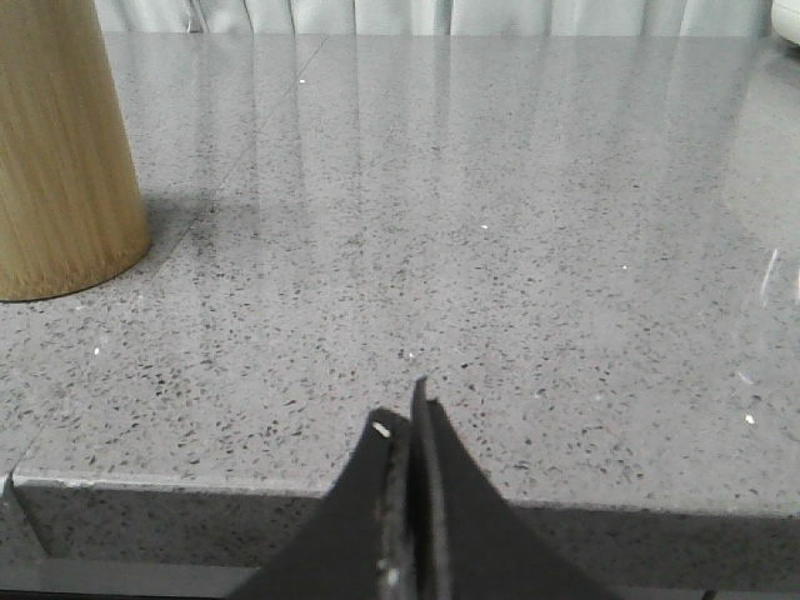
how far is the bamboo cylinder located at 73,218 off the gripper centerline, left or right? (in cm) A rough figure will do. 13 to the left
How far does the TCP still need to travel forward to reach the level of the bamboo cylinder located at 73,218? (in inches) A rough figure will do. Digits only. 6
